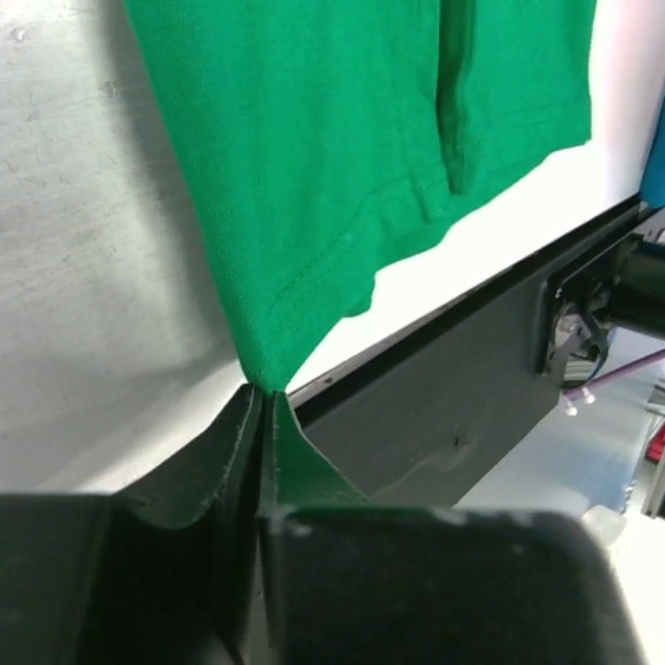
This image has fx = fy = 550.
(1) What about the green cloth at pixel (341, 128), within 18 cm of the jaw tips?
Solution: Yep.
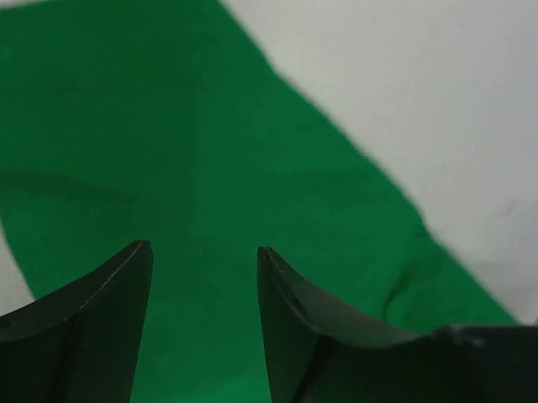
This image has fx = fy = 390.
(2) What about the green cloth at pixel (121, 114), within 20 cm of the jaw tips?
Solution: Yep.
